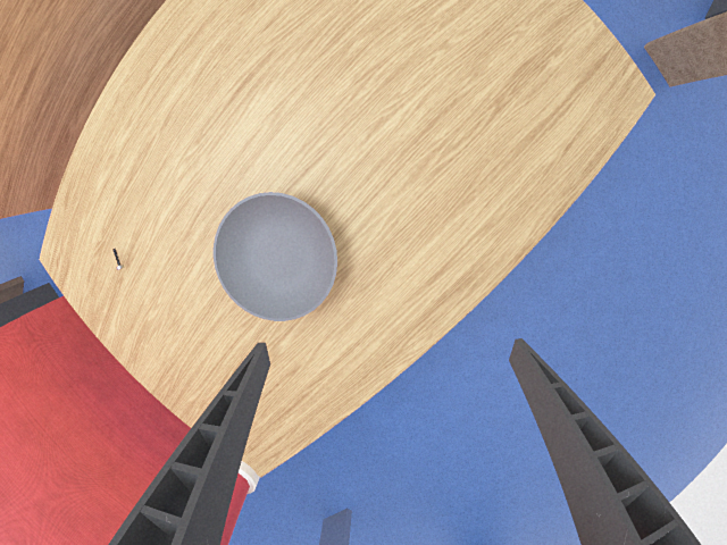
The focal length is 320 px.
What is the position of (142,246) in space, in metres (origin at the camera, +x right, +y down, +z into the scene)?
(-0.287, -0.033, 0.342)

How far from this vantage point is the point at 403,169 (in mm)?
307

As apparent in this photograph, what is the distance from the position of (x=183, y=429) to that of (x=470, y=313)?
97.0 cm

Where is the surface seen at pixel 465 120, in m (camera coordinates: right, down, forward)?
(0.105, -0.156, 0.289)

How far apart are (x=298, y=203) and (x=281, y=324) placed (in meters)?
0.146

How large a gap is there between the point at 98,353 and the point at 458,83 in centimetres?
80.9

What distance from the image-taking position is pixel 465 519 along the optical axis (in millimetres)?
1466

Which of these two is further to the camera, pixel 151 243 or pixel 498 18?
pixel 151 243

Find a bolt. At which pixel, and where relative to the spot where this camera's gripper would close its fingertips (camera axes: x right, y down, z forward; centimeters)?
(117, 259), offset (-34.7, -4.9, 22.5)

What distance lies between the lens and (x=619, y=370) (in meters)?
1.147

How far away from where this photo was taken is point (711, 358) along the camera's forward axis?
3.678 ft

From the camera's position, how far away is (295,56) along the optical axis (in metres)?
0.277

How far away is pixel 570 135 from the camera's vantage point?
0.283m

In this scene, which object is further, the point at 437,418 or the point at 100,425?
the point at 437,418

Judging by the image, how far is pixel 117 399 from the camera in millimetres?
477

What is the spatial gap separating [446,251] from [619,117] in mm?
292

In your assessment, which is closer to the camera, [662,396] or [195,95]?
[195,95]

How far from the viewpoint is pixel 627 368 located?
3.751 ft

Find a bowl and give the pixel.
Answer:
(275, 257)
